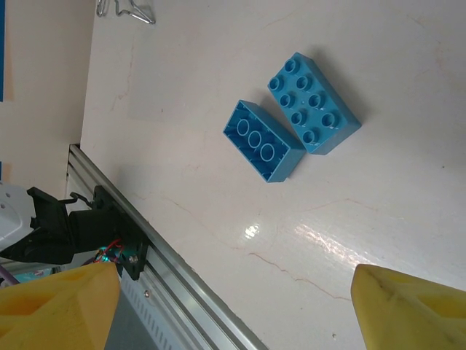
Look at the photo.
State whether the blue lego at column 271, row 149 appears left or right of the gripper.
My answer: right.
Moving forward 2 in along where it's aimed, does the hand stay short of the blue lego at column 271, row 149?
yes
